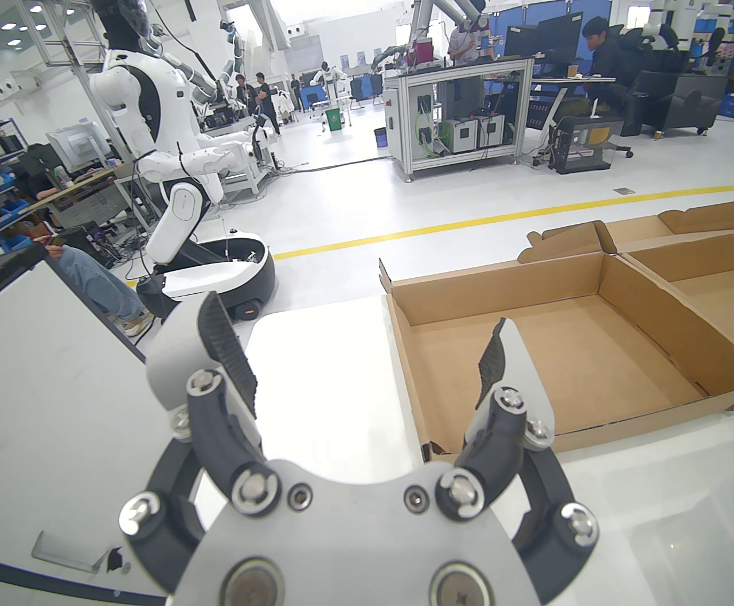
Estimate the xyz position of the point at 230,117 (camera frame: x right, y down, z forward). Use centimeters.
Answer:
(-158.4, -235.5, 328.9)

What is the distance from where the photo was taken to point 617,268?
0.355 metres

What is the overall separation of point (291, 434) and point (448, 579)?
30.9 centimetres

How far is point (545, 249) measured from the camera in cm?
50.0

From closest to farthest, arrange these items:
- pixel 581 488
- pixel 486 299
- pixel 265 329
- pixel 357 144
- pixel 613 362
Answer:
pixel 581 488 → pixel 613 362 → pixel 486 299 → pixel 265 329 → pixel 357 144

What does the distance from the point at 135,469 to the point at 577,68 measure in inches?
139.81

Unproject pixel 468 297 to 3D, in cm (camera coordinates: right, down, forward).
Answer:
(16.4, -1.4, 40.3)

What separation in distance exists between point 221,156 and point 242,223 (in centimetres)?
191.8

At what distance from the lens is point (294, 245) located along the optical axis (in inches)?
88.21

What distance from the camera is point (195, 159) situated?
3.373 ft

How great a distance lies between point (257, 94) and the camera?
4285mm

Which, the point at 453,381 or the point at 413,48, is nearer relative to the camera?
the point at 453,381

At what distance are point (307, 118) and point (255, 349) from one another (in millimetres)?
7131

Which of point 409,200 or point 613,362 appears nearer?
point 613,362

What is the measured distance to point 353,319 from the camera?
1.505 feet

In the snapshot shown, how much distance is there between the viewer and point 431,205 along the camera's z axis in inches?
92.46

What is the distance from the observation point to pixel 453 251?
5.910 feet

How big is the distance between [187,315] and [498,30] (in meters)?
4.641

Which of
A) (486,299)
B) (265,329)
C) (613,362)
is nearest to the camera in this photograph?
(613,362)

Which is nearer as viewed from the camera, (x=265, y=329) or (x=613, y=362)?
(x=613, y=362)

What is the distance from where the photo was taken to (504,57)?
2.391 m

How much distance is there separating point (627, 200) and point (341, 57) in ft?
17.636

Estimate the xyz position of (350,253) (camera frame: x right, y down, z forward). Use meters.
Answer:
(-0.055, -0.391, 2.001)
